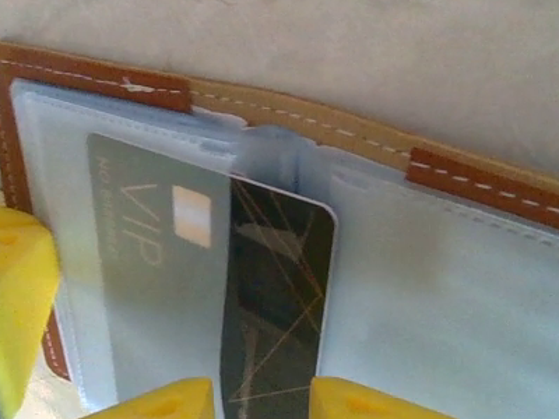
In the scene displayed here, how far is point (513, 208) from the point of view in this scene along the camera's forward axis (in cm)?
7.6

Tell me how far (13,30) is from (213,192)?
64 millimetres

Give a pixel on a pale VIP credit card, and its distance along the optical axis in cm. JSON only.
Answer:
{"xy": [147, 253], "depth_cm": 11.1}

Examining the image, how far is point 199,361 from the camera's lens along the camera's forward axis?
0.386 feet

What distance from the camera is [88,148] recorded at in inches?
4.24

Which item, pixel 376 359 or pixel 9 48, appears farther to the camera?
pixel 9 48

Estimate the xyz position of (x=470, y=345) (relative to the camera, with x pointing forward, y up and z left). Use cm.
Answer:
(8.5, -2.1, -2.9)

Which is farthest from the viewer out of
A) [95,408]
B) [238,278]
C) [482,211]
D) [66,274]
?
[95,408]

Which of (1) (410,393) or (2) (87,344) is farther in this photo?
(2) (87,344)

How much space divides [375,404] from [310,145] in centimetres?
4.1

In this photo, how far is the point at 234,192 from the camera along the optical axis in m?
0.092

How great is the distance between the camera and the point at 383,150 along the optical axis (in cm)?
8.5

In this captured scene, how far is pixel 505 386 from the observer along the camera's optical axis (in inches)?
3.35

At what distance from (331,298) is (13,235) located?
73 millimetres

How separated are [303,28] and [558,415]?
0.231 ft

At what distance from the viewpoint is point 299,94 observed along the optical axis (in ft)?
0.308

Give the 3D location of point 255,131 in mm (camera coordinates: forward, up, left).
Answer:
(93, 13, 4)

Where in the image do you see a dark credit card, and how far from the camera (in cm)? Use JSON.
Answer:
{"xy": [284, 309], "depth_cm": 9.9}

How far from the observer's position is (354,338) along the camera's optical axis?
0.315ft
